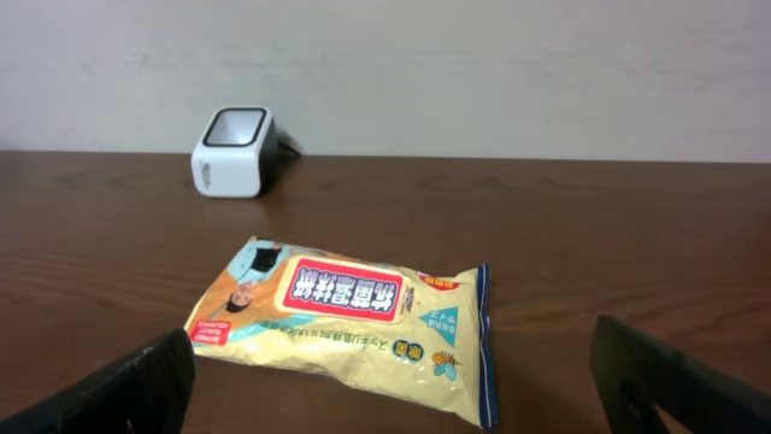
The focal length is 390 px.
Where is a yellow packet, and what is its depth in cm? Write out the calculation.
Position in the image: (306, 309)
Edge pixels: (217, 278), (487, 346)
Size in the image = √((487 - 217)² + (346 - 278)²) = 278 px
Actual size ≈ 20.0 cm
Depth = focal length · actual size / size in the image = 390 · 20.0 / 278 = 28.1 cm
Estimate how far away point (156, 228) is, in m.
0.447
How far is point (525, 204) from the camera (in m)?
0.466
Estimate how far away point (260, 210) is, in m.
0.475
